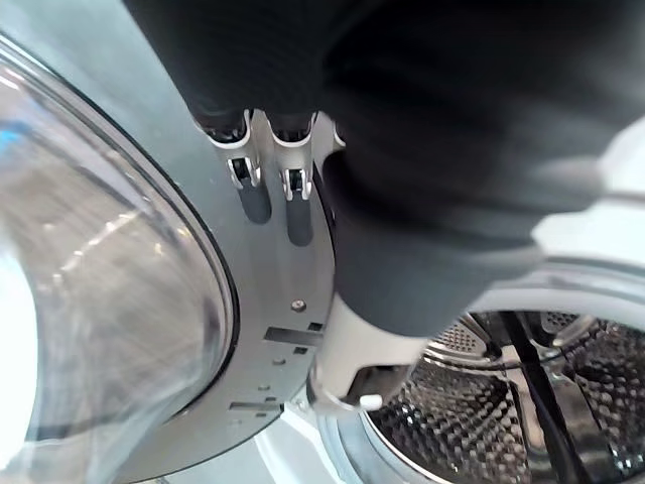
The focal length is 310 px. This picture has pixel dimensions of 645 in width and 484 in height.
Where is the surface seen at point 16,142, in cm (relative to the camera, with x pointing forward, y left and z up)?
(12.3, 12.4, 4.7)

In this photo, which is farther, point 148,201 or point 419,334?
point 148,201

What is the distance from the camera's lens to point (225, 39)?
6.1 centimetres

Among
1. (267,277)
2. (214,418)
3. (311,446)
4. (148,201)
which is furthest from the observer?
(311,446)

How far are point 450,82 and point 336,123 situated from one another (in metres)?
0.026

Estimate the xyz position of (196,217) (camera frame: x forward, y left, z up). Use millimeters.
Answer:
(156, 66, 22)

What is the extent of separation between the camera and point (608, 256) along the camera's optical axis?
167 mm

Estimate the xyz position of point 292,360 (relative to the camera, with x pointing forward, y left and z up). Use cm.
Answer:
(27.4, 3.2, -8.7)

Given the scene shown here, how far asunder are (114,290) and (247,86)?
0.138 meters

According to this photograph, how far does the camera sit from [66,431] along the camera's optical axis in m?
0.167

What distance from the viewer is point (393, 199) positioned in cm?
6.6

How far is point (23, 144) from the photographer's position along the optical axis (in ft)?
0.409

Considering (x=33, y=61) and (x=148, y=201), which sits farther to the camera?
(x=148, y=201)

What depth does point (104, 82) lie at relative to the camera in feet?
0.393

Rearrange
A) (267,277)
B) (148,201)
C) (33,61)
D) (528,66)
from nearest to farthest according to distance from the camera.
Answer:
(528,66) < (33,61) < (148,201) < (267,277)

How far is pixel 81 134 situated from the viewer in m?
0.131

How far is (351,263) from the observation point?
86 mm

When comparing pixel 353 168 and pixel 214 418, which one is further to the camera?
pixel 214 418

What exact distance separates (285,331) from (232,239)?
0.100 m

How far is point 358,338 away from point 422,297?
0.098ft

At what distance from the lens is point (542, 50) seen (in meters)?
0.051

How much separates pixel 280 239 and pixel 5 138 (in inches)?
4.64

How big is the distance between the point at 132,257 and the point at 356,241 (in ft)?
0.435
